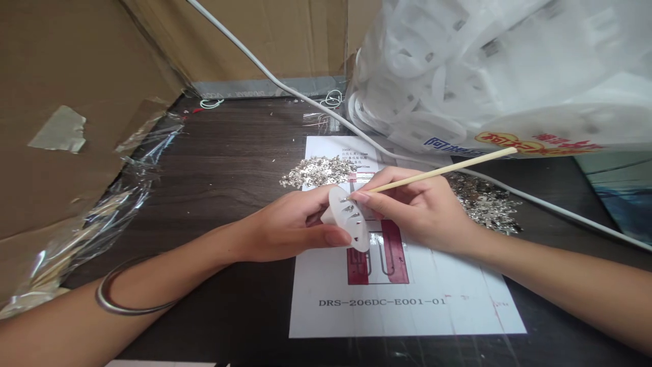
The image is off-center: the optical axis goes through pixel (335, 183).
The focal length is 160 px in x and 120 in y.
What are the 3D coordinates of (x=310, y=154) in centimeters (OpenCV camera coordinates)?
(-3.6, -5.5, 23.1)

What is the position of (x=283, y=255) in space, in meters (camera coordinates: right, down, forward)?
(-0.040, 0.075, 0.124)

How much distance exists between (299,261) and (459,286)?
6.42 inches

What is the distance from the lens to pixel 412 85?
13.4 centimetres

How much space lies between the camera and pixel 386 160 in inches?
9.00

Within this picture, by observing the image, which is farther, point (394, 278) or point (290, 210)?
point (394, 278)

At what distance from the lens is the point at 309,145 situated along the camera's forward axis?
0.783 feet

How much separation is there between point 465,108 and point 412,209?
109mm

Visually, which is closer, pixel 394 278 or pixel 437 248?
pixel 437 248

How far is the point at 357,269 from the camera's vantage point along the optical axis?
164 millimetres

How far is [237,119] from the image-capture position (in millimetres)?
262

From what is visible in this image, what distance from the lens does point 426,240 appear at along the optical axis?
0.12 m

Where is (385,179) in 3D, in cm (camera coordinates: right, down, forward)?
(4.3, -0.4, 13.8)

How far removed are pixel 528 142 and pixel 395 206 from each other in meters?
0.12

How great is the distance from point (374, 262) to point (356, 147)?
0.632 ft

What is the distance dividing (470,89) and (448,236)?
139mm

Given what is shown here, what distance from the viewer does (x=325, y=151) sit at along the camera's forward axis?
0.23m

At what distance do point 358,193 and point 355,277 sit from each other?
0.11 m

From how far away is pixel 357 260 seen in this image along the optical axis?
167mm

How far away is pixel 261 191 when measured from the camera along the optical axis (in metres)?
0.20
